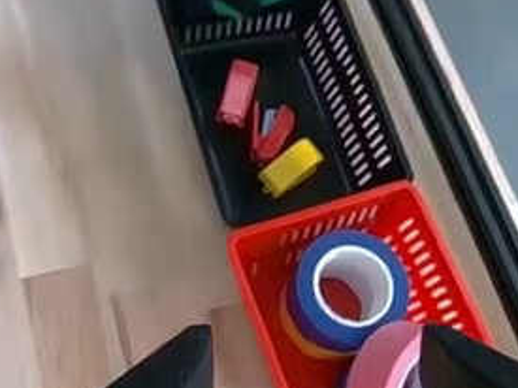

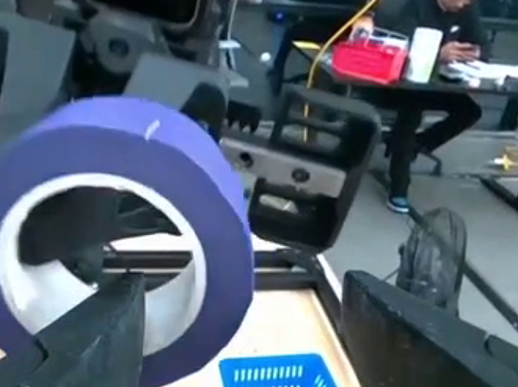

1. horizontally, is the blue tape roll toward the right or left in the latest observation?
left
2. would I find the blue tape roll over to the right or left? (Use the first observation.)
right
